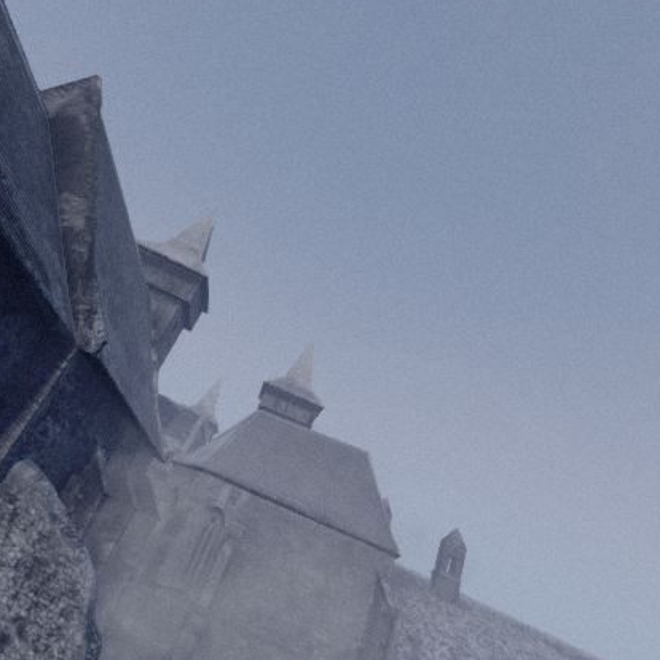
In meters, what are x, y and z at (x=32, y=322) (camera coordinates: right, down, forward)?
(-5.58, -0.16, 9.08)

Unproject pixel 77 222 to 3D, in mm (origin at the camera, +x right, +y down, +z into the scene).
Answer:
(-5761, -2460, 10937)

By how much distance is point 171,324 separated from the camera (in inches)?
963

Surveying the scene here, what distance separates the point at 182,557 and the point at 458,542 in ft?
82.3

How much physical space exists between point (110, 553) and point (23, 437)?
8.62 meters

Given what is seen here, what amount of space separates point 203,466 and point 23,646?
56.8ft

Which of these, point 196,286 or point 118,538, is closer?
point 118,538

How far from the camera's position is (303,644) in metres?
22.7

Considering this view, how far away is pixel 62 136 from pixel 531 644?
44.4 metres

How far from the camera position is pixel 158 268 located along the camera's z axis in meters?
24.4

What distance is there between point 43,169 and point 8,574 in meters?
7.74

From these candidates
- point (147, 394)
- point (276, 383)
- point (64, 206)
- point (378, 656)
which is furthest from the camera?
point (276, 383)

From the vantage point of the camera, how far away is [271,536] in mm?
24481

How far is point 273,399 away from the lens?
3525cm

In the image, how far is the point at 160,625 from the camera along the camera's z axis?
2257cm

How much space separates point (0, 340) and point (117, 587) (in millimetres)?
15529

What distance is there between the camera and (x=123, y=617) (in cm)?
2186

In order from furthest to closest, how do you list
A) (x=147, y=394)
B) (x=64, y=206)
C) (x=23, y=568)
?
(x=147, y=394) > (x=64, y=206) > (x=23, y=568)

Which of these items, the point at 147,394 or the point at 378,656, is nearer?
the point at 147,394

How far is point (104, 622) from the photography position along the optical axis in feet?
64.5

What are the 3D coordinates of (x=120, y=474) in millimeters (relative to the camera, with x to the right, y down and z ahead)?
(-7089, 4752, 16908)

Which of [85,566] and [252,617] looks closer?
[85,566]

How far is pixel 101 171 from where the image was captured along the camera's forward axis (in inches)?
516
